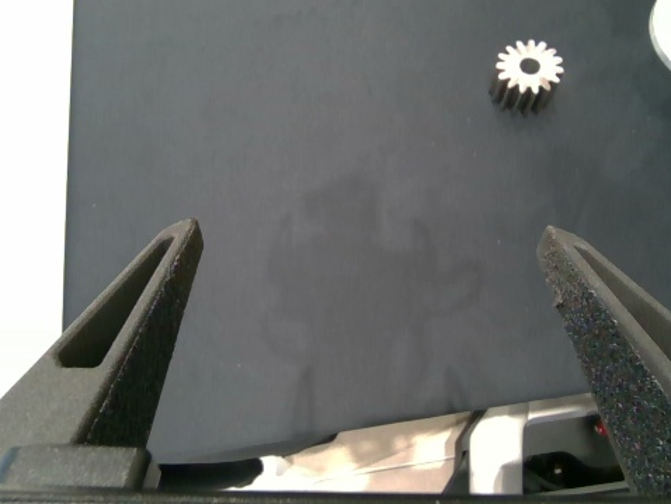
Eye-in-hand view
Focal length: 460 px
<question>How wide is the small gear at pixel <527, 75>, so I know how far to open the claw? Report lengths in inches. Digits only.</question>
<answer>1.8</answer>
<question>depth of the small gear at pixel <527, 75>
Report lengths in inches. Digits only.</question>
<answer>13.9</answer>
